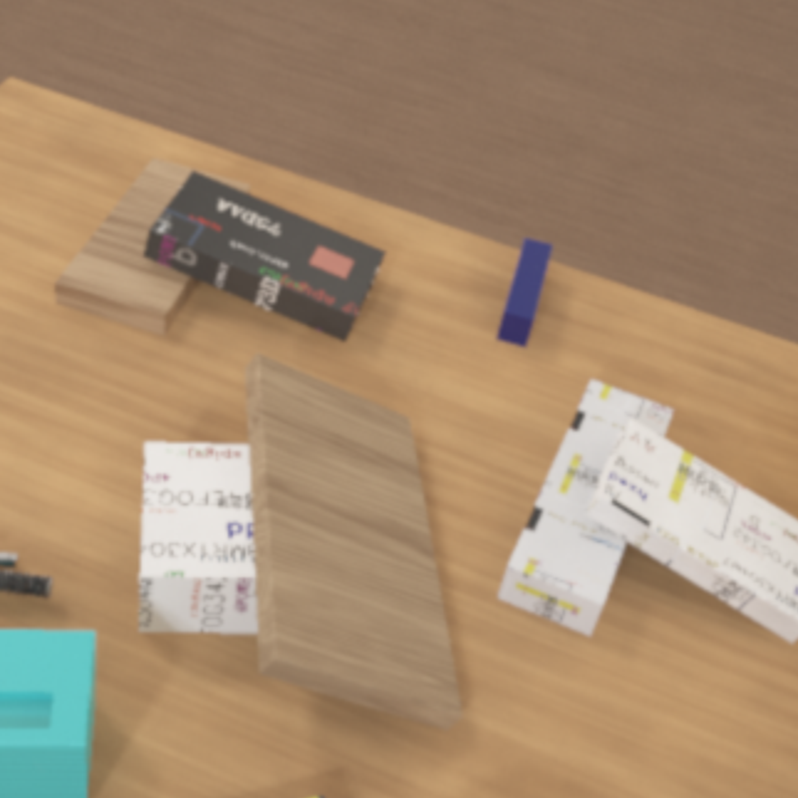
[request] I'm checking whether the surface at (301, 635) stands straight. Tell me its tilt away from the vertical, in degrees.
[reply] Approx. 64 deg
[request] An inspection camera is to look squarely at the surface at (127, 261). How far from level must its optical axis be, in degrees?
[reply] Approx. 90 deg
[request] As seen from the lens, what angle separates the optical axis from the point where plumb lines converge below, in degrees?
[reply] Approx. 48 deg
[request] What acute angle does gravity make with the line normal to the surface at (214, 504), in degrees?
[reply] Approx. 0 deg
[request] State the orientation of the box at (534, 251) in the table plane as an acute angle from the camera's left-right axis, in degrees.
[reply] Approx. 77 deg
